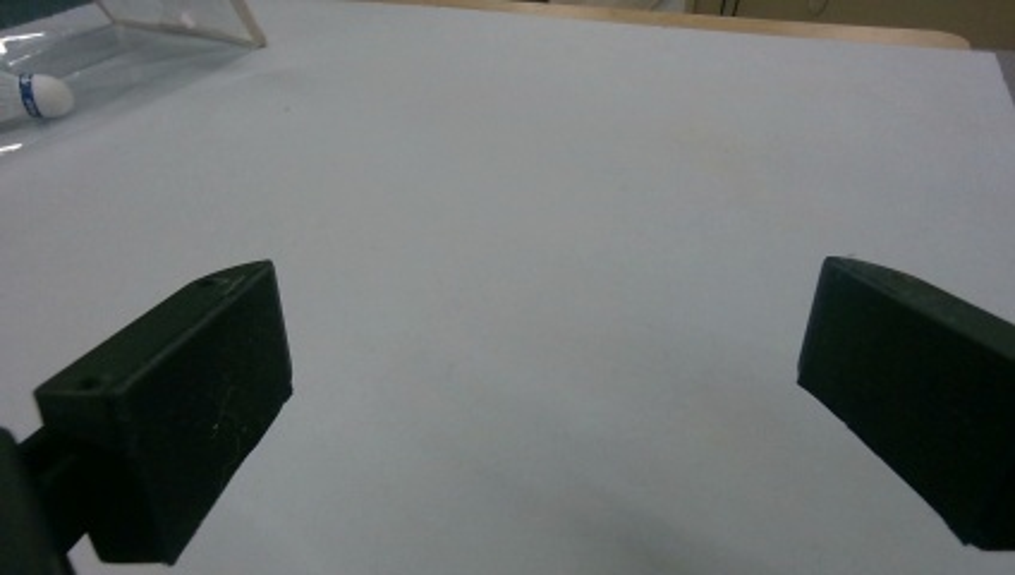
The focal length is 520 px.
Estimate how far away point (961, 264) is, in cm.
18.1
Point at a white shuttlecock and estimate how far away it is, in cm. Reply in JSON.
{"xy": [37, 97], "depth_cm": 32.6}
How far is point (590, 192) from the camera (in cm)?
23.5
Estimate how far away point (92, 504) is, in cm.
5.8
